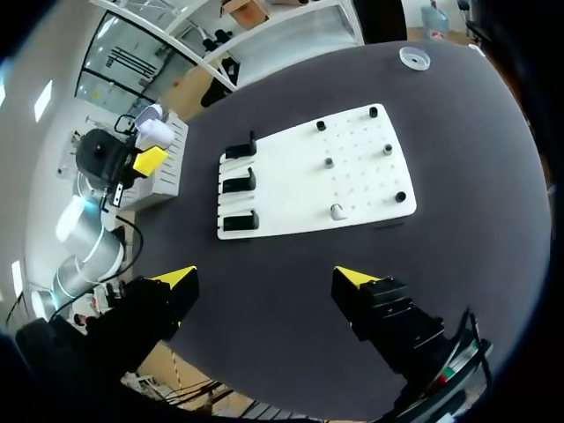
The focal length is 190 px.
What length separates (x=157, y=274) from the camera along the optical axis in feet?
1.34

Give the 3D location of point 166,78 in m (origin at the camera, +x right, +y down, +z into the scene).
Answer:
(-2.117, -2.561, 2.666)

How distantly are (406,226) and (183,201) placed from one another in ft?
1.38

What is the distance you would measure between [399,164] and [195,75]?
3379mm

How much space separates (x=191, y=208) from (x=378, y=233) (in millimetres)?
346

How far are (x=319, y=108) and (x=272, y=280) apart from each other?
272 mm

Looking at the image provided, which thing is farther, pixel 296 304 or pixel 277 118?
pixel 277 118

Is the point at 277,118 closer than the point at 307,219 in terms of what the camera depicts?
No

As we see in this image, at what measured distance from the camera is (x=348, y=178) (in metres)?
0.22

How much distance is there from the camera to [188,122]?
475 millimetres

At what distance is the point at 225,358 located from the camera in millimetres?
256

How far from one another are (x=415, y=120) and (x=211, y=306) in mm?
452

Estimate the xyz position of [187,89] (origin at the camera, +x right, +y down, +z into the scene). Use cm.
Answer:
(-134.7, -187.0, 235.3)

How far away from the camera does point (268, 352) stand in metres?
0.22

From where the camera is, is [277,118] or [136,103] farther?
[136,103]

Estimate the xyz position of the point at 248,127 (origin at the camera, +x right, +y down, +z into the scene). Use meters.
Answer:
(-0.042, -0.149, 0.333)

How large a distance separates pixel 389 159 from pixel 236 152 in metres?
0.23

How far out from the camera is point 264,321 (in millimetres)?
239

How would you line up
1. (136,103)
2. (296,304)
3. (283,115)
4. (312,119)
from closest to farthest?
(296,304) < (312,119) < (283,115) < (136,103)

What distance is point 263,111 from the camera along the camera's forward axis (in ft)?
1.06

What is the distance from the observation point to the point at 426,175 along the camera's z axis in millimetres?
169

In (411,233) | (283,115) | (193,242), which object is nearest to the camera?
(411,233)

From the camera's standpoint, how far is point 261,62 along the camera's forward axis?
1.31m
